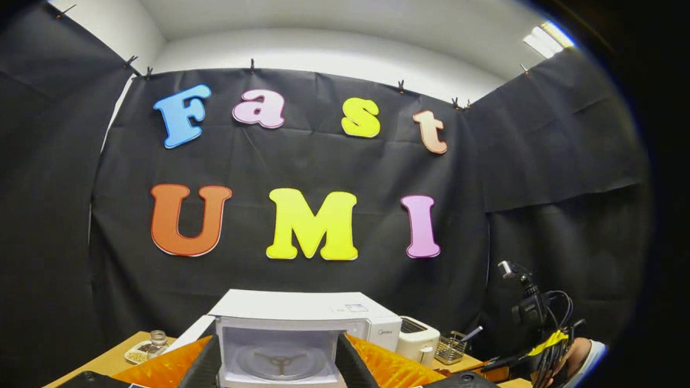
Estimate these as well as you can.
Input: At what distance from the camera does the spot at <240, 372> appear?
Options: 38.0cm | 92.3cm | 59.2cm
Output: 38.0cm
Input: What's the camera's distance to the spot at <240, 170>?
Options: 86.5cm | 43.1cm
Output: 86.5cm
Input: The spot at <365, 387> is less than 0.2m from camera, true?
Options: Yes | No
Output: Yes
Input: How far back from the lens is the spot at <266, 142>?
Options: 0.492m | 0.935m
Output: 0.935m
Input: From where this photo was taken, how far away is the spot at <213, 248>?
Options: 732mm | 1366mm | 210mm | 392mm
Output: 732mm
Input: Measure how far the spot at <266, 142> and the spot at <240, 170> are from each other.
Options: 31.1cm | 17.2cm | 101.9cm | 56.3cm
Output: 17.2cm
